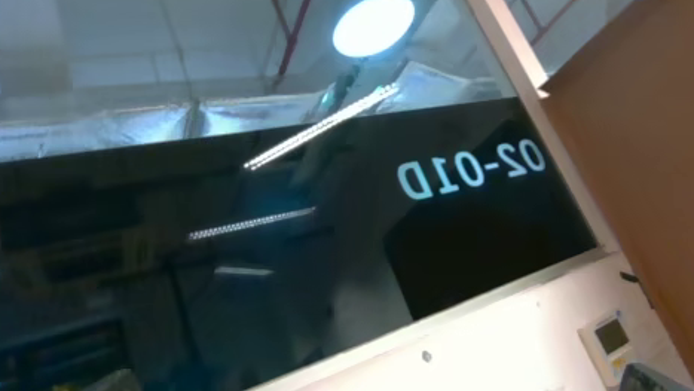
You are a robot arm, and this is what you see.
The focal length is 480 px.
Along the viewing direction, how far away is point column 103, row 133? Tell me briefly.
The depth is 82.4 cm.

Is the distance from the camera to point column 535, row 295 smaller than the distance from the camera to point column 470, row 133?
yes

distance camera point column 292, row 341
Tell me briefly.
About 72.7 cm.

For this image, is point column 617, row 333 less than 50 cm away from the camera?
no

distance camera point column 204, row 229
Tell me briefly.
That's 76.8 cm.

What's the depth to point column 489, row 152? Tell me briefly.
I'd say 106.0 cm.

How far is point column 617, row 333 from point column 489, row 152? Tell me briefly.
Around 46.0 cm.

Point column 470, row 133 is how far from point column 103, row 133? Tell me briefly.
71.7 cm or so.

